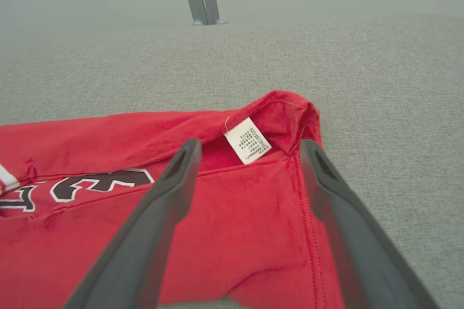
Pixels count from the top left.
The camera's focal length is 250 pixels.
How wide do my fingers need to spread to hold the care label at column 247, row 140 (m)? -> 0.026 m.
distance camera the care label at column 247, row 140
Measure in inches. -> 7.7 in.
